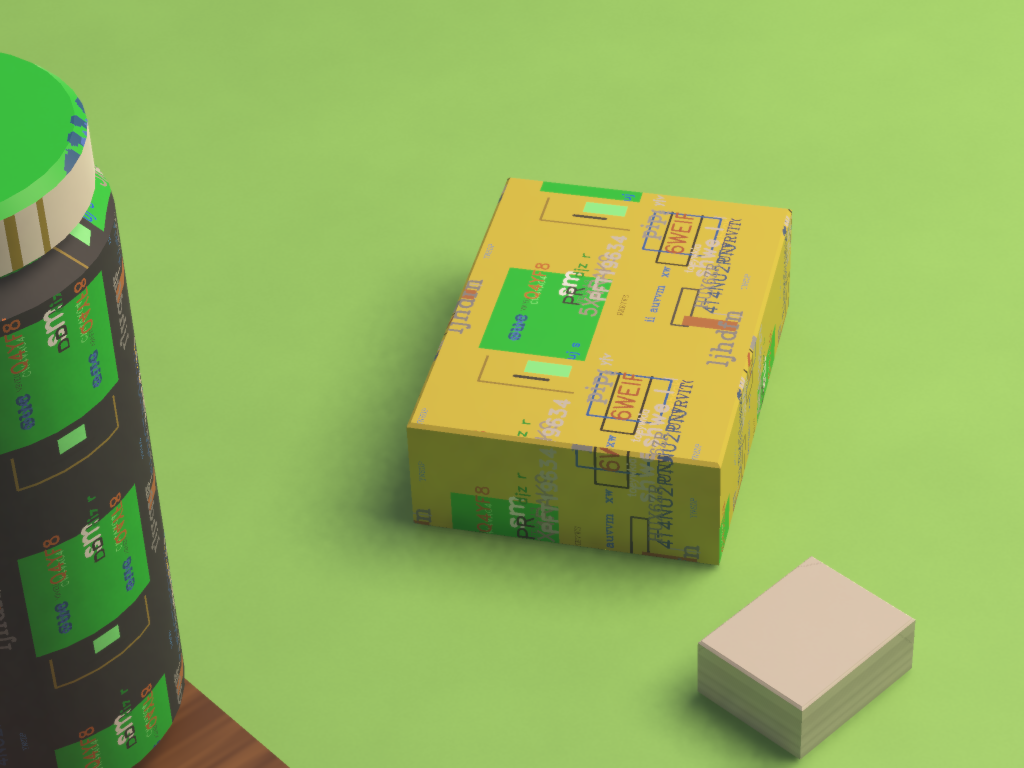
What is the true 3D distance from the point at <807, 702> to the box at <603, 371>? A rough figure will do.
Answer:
About 10 centimeters
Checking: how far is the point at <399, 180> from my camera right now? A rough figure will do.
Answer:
About 73 centimeters
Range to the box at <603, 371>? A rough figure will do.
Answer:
About 63 centimeters
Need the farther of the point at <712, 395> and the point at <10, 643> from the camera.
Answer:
The point at <712, 395>
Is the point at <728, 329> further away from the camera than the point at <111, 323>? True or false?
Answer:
True
